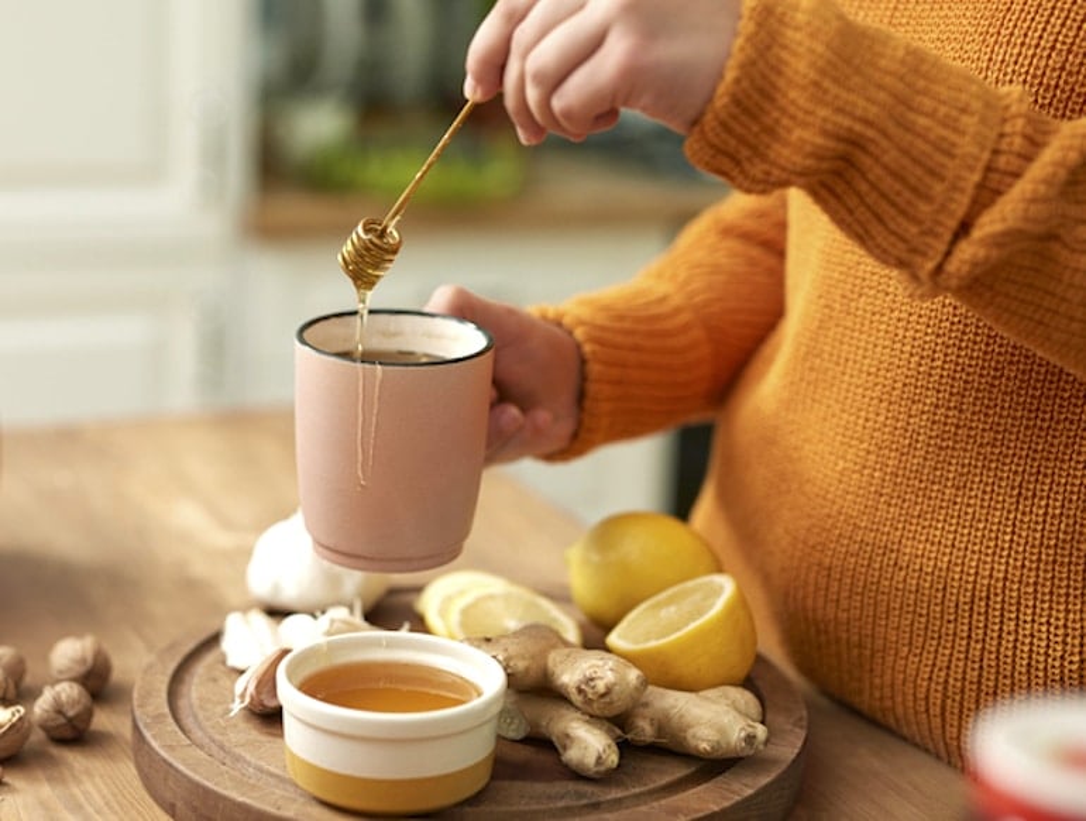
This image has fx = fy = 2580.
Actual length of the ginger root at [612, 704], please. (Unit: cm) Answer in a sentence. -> A ruler laid along the ginger root at [612, 704] would read about 13.3cm.
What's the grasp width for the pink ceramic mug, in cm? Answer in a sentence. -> Measured across, the pink ceramic mug comes to 8.1cm.
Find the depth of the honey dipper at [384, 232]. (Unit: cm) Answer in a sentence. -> From the lens, the honey dipper at [384, 232] is about 110.0cm away.
